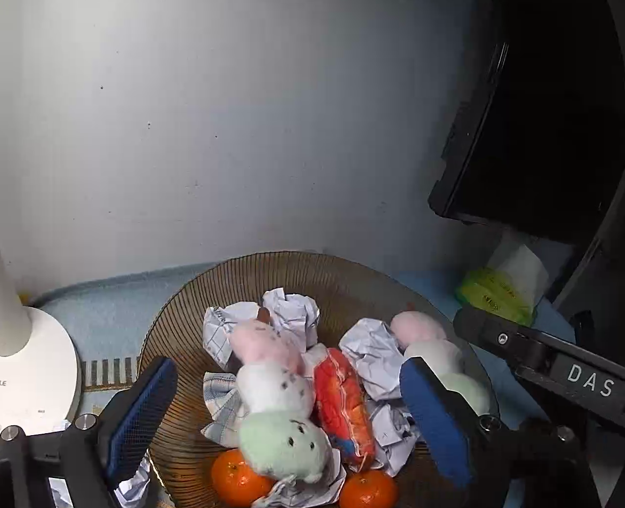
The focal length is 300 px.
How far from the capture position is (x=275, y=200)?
0.289 metres

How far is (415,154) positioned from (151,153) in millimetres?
281

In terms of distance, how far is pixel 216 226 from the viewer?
0.275m

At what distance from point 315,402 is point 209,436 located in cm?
7.3

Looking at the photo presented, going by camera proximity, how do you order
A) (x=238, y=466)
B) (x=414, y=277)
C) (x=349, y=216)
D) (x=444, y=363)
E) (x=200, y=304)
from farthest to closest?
(x=414, y=277) > (x=349, y=216) > (x=200, y=304) > (x=444, y=363) > (x=238, y=466)

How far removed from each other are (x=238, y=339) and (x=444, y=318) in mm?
195

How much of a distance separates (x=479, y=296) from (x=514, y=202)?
0.625ft

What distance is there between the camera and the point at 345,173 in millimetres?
307

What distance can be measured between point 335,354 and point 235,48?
9.17 inches

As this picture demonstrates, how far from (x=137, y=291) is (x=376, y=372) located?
0.230 m

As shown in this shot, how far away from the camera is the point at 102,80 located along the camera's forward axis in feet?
0.502

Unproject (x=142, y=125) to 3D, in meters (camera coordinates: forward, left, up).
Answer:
(0.190, 0.126, 0.102)

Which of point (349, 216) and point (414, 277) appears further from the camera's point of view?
point (414, 277)

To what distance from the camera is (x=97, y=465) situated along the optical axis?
0.145 ft

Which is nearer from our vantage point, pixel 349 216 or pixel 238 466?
pixel 238 466

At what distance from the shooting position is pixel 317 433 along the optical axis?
0.459 feet

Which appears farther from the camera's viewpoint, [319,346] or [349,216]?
[349,216]

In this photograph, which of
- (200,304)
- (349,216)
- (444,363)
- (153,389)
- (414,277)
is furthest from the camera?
(414,277)

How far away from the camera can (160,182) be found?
8.84 inches

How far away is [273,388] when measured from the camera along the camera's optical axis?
5.94 inches

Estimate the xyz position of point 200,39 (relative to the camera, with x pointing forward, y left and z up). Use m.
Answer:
(0.172, 0.077, 0.161)

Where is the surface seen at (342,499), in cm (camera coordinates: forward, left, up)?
(14.5, -2.3, -15.5)

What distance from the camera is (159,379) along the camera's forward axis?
0.086 m
